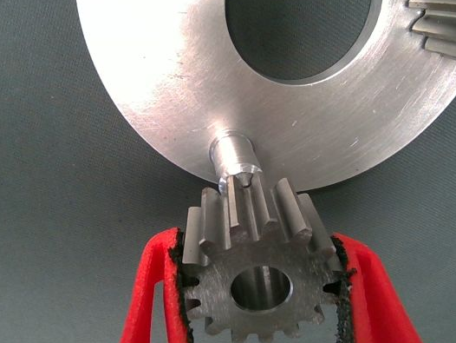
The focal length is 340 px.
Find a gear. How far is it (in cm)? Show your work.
Pixel: (260, 254)
Edges: (183, 260), (335, 256)
Apparent span = sqrt((335 - 183)^2 + (260 - 256)^2) = 152 px
Real span: about 3.6 cm
Distance from the camera = focal length * real span / apparent span = 340 * 3.6 / 152 = 8.1 cm
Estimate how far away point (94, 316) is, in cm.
16.2
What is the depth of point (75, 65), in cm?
10.9
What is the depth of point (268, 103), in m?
0.114
